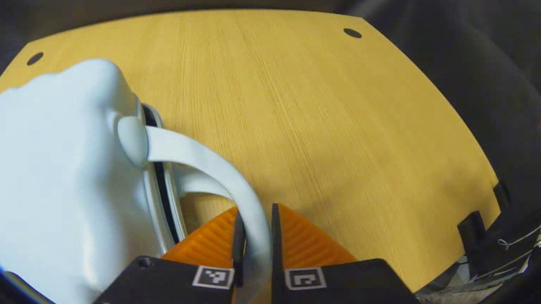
> Need the closer of the spot at (239, 52) and the desk seen at (308, 105) to the camera.
Should be the desk seen at (308, 105).
> At what distance from the camera does the spot at (440, 205) appear? [metres]
Close to 0.263 metres.
> Tell me how far into the scene the spot at (277, 209) sits, measured from the camera. [metres]
I'd say 0.144 metres.
> What depth does the camera see the spot at (324, 52) at? [metres]
Looks like 0.427 metres.
> Estimate the distance from the camera to the spot at (189, 143). [metres]
0.144 metres or so.
> If you measured straight from the spot at (167, 115) to the desk seen at (308, 105) with a ruler, what would you get? [metres]
About 0.209 metres, straight-line.
> Between the spot at (447, 86) and the spot at (167, 115), which is at greater depth?
The spot at (447, 86) is farther.
